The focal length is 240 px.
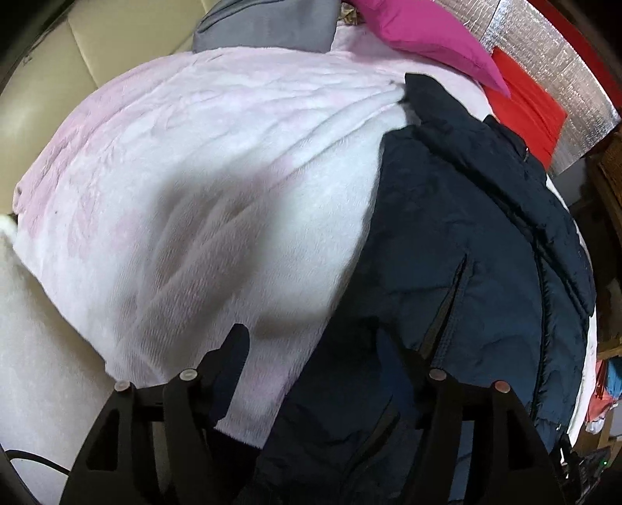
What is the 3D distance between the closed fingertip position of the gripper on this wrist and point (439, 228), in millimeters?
120

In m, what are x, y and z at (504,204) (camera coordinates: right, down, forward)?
(0.201, -0.064, 0.181)

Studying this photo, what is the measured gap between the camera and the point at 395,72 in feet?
1.141

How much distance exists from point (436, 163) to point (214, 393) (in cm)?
23.9

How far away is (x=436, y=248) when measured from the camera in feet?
0.496

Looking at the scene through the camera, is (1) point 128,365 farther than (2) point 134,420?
Yes

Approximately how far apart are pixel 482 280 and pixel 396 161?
12.2cm

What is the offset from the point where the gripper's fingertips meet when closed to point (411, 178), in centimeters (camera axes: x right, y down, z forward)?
(8.4, -10.8, 4.6)

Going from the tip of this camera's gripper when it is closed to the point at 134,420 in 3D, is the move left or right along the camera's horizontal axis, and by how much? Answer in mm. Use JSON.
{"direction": "left", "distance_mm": 56}

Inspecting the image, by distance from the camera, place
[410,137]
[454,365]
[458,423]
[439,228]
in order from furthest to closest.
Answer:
1. [410,137]
2. [439,228]
3. [454,365]
4. [458,423]

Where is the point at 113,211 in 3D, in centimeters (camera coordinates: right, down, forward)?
(-14.2, -4.0, 12.4)

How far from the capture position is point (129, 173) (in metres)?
0.135

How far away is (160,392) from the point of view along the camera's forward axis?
0.063m

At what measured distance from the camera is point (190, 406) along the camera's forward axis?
0.188 feet

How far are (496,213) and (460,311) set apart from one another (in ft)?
0.373

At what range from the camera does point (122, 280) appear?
0.116 meters

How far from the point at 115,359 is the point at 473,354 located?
0.239 metres

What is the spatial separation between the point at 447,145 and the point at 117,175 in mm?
300

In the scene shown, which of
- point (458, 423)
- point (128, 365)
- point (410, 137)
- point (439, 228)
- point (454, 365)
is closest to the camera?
point (458, 423)

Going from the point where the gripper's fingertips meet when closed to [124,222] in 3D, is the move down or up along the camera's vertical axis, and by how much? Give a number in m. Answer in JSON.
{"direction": "up", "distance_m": 0.065}

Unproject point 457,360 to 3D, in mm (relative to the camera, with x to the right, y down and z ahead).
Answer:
(98, 63, 128)

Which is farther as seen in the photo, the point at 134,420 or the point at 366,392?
the point at 366,392

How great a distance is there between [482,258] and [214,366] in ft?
0.648

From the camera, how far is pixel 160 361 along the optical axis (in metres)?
0.104

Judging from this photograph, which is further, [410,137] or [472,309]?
[410,137]

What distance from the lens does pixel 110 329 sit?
0.106 metres

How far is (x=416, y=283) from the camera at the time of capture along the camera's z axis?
14.1 cm
